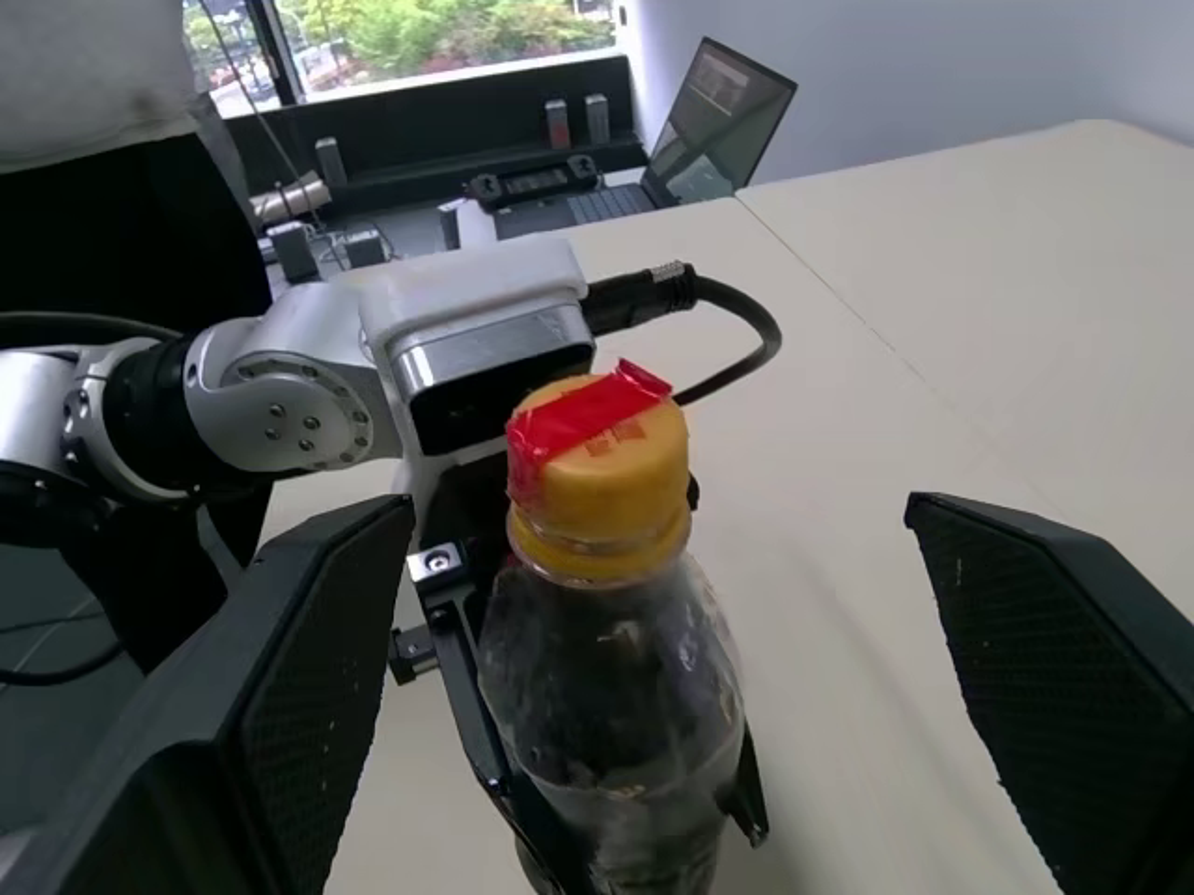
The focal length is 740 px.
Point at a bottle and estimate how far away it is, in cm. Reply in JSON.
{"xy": [607, 675], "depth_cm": 12.0}
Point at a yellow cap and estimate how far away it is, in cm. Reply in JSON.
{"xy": [603, 517], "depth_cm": 10.2}
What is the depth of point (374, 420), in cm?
24.6
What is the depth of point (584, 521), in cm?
10.2
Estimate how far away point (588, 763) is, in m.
0.123
